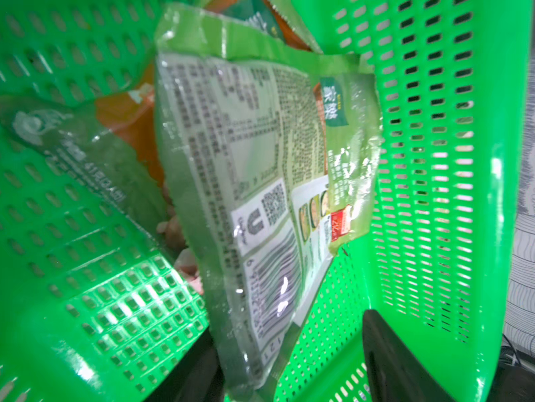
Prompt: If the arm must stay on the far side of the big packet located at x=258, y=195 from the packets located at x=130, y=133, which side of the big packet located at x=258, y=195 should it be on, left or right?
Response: right

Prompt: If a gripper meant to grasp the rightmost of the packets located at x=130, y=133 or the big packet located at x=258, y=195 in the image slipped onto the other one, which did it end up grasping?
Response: the packets

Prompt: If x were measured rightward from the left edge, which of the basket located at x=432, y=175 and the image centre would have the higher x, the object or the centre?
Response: the object

